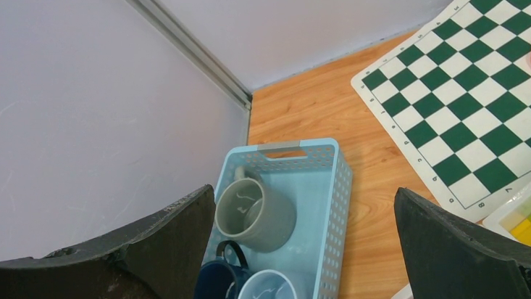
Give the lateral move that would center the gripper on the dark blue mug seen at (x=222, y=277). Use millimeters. Best guess: 123 millimeters to the left.
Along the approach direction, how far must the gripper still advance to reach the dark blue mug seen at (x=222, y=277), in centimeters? Roughly 6.8 centimeters ahead of the tips.
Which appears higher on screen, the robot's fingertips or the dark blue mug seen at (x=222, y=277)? The robot's fingertips are higher in the frame.
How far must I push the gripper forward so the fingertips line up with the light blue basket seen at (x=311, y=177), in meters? Still 0.223 meters.
